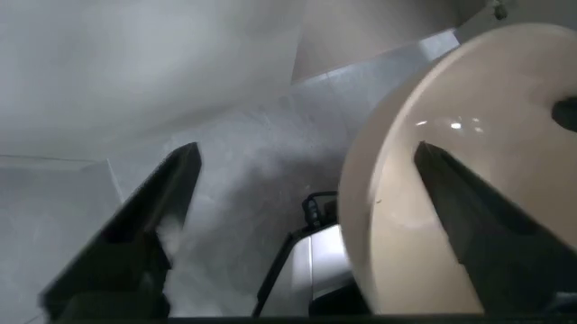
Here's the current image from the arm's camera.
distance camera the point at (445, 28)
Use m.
about 0.62 m
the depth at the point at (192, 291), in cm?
about 69 cm
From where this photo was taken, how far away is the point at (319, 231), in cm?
about 47 cm
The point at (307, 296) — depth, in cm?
about 47 cm
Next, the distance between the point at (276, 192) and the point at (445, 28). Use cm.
about 52 cm
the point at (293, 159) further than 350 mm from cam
yes
